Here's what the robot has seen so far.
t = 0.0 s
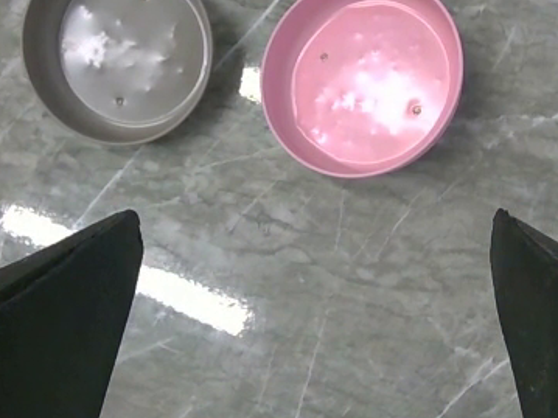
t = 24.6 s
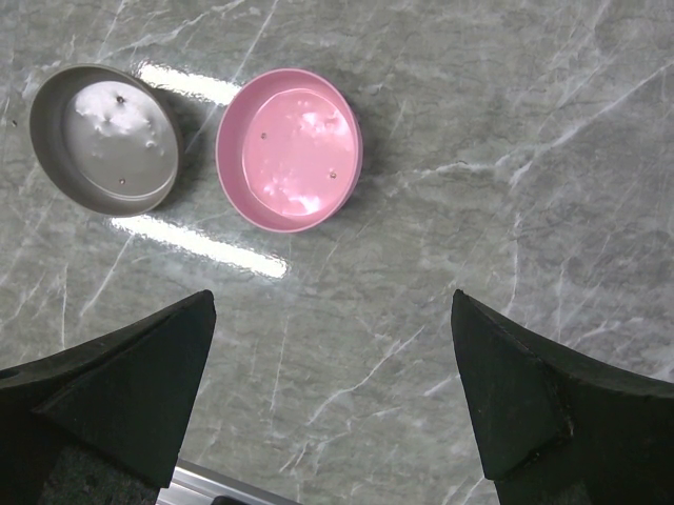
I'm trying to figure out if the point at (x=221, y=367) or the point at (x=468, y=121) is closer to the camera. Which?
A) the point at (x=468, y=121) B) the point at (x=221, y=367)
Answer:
A
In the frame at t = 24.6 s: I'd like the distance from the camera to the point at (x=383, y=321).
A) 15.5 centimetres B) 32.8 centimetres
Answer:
B
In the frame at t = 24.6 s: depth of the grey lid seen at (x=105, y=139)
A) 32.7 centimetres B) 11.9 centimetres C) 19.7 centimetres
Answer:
A
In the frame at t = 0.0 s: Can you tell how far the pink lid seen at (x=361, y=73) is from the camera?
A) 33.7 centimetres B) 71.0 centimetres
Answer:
A
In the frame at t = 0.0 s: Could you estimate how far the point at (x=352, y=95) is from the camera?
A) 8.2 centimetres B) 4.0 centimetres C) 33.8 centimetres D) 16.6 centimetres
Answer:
C
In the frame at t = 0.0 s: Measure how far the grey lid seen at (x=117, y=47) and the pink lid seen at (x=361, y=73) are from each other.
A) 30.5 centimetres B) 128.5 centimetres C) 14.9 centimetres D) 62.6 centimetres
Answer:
C
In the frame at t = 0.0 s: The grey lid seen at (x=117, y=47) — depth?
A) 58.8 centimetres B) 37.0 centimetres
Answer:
B
